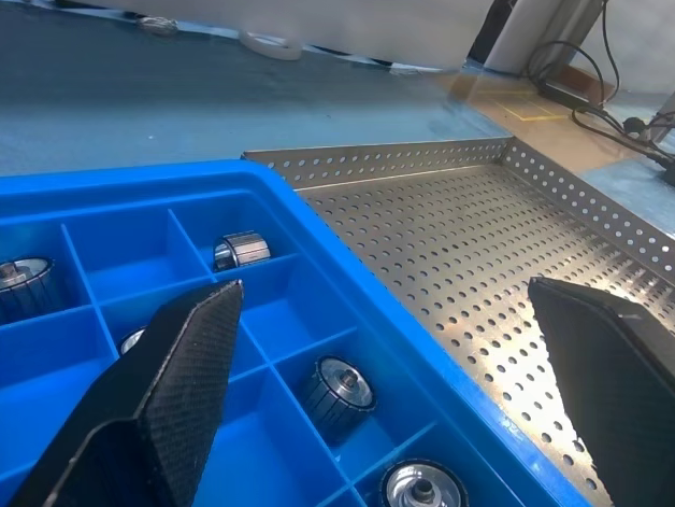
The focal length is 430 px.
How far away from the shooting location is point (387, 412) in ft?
0.67

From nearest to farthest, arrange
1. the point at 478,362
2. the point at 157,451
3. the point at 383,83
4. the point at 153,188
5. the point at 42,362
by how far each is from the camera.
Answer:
the point at 157,451, the point at 42,362, the point at 153,188, the point at 478,362, the point at 383,83

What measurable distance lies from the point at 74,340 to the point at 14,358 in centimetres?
2.1

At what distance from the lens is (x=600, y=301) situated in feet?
0.26

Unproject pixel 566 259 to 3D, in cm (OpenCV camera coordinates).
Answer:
(22.6, 0.6, 41.3)

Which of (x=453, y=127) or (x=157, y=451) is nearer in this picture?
(x=157, y=451)

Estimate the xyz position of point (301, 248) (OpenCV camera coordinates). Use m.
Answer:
(-0.020, -0.003, 0.234)

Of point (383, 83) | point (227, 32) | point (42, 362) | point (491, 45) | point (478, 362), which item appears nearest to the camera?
point (42, 362)

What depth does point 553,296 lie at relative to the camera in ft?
0.31

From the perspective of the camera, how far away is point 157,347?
0.07m

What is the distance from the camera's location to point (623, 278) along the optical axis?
1.373ft

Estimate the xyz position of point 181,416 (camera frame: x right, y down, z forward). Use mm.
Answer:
(-26, 27, 70)

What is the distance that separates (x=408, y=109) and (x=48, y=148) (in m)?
0.46

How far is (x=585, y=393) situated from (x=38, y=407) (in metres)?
0.19

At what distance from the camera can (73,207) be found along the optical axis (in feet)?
0.66

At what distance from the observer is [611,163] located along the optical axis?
2.401 ft

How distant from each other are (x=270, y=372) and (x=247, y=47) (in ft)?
1.75

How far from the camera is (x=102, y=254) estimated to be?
0.22 m

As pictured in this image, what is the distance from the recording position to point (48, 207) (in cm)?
19.5

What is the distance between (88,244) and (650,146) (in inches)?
42.05

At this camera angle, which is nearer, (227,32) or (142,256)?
(142,256)

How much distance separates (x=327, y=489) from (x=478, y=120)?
0.65m
